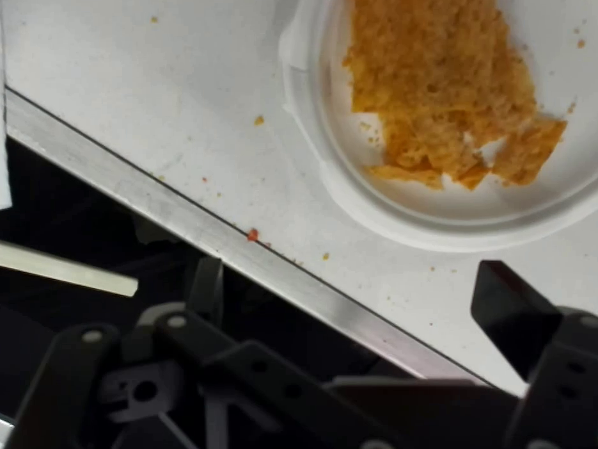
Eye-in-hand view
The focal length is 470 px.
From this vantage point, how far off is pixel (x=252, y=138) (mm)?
191
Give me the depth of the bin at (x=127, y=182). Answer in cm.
19.4
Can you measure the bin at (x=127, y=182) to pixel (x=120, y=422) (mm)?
112
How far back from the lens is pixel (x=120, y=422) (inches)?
4.2
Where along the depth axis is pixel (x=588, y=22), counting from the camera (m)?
0.180
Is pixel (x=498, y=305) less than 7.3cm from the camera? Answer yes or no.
No
